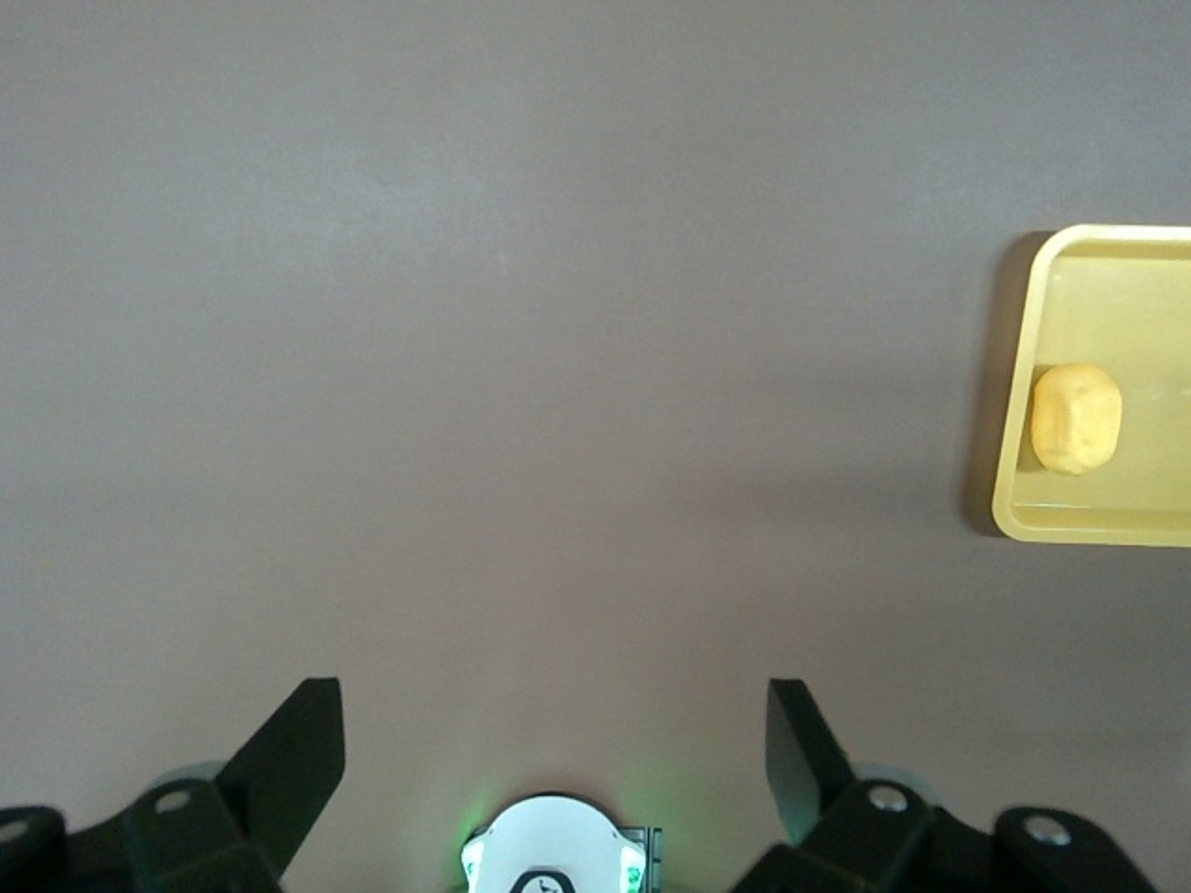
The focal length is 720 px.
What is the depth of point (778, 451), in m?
0.624
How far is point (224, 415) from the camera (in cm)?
62.8
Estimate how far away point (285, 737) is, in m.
0.125
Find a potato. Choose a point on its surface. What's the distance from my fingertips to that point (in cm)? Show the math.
Where the fingertips would meet: at (555, 726), depth ~ 16.4 cm
Potato: at (1076, 419), depth ~ 56.9 cm
Forward = object depth - fingertip depth = 56.9 - 16.4 = 40.5 cm
Right of the fingertips ~ 38.9 cm
Down from the fingertips ~ -9.0 cm
Distance = sqrt(forward**2 + right**2 + down**2) = sqrt(40.5**2 + 38.9**2 + (-9.0)**2) = 56.9 cm
